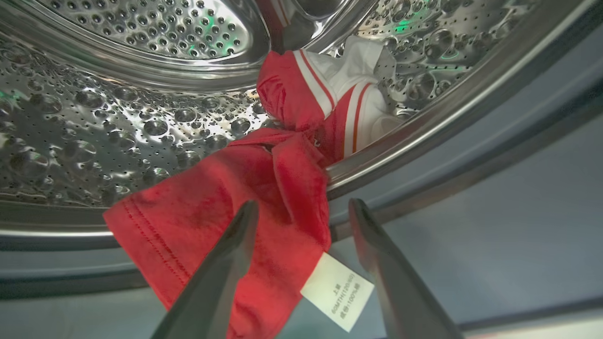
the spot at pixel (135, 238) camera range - 11 centimetres
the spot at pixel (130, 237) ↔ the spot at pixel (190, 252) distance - 3 centimetres
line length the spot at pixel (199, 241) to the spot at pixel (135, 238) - 3 centimetres
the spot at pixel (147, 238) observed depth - 11 centimetres
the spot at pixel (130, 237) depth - 11 centimetres
